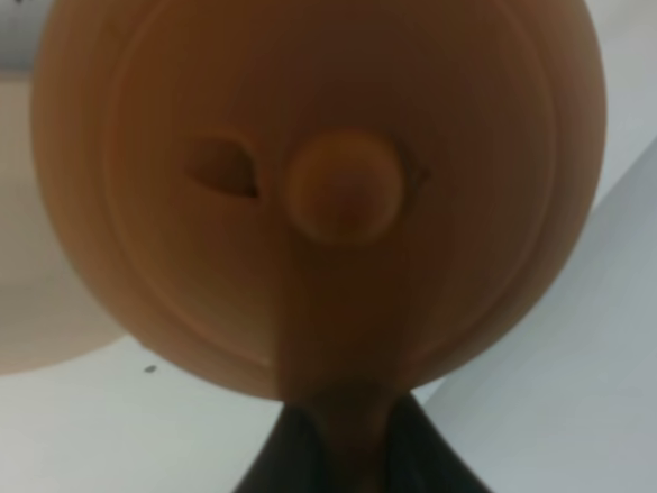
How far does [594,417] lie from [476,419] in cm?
7.4

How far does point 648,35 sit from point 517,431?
0.23m

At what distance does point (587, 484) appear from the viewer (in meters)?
0.38

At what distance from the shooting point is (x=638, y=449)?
13.91 inches

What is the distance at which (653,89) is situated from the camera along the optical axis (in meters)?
0.30

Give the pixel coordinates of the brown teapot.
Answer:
(321, 172)

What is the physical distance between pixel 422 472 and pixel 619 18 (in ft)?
0.70

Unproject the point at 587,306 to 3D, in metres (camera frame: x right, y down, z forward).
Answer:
(0.141, 0.032, 0.372)

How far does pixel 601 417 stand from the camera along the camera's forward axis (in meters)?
0.37

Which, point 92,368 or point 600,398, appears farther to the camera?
point 600,398

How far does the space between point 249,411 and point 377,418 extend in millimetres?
249

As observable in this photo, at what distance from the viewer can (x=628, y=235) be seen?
1.184 ft

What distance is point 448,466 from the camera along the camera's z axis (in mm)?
91

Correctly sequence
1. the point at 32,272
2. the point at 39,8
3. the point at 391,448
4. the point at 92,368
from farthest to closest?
1. the point at 92,368
2. the point at 32,272
3. the point at 39,8
4. the point at 391,448

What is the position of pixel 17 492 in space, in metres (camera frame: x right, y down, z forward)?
(-0.135, 0.107, 0.293)

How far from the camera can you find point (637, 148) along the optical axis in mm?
330

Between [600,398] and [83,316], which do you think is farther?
[600,398]

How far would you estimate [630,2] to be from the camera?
0.804ft
